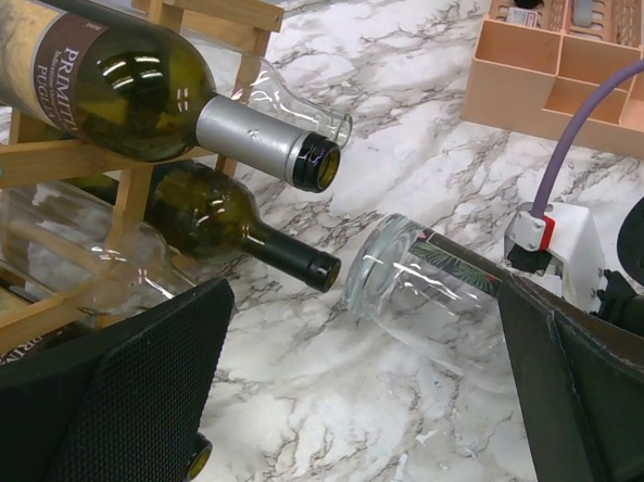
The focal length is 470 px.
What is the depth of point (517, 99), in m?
0.489
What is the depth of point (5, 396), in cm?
6.1
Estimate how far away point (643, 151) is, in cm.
50.3
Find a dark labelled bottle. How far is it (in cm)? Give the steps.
Pixel: (97, 70)
Endpoints: (102, 146), (147, 23)
Apparent size = √((147 - 102)² + (146 - 23)²) = 131 px
True size ≈ 6.8 cm
Distance = focal length × true size / apparent size = 470 × 6.8 / 131 = 24.4 cm
